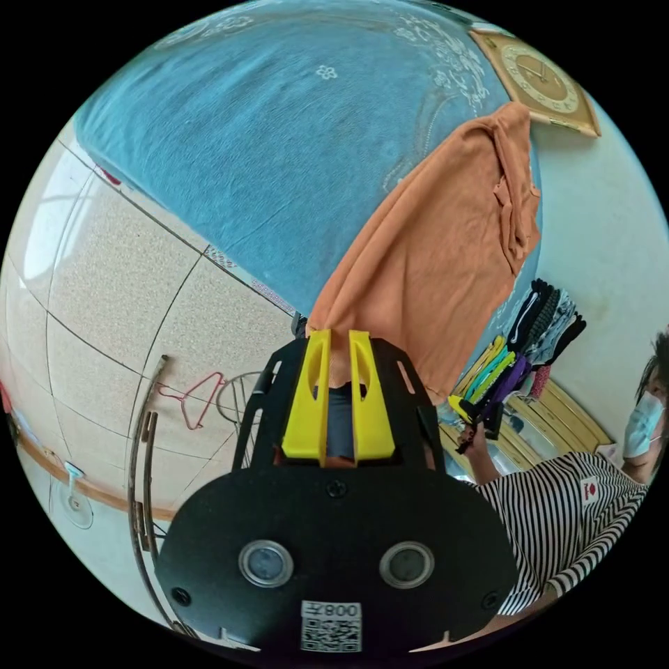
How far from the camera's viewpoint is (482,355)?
3.478 feet

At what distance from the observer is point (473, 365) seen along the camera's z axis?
1.072 metres

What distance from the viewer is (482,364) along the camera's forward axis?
105.2 cm

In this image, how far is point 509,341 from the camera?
1121 millimetres
